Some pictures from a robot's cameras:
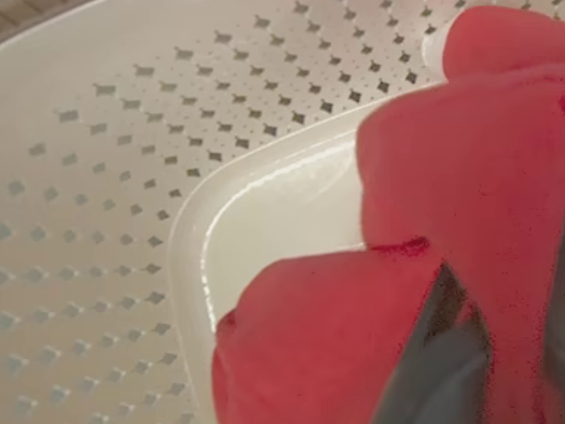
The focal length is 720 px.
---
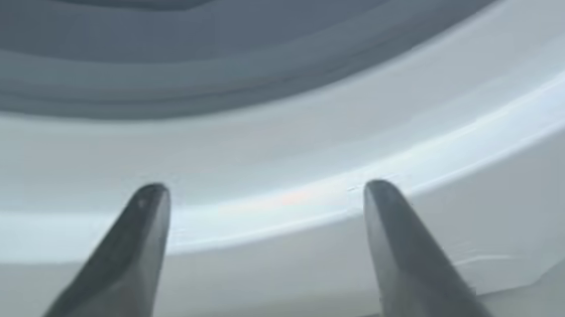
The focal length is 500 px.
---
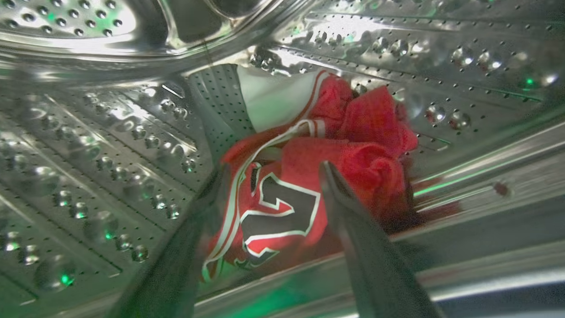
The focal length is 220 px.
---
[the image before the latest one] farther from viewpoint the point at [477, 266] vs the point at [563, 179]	The point at [477, 266].
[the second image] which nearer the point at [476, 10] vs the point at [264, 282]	The point at [476, 10].
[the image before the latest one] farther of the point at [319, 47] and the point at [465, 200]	The point at [465, 200].
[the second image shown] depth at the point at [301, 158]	26 centimeters.
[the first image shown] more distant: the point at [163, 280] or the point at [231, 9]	The point at [163, 280].
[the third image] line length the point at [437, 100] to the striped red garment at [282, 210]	16 centimeters.
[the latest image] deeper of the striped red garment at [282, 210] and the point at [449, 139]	The point at [449, 139].
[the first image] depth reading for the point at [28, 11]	21 centimeters.
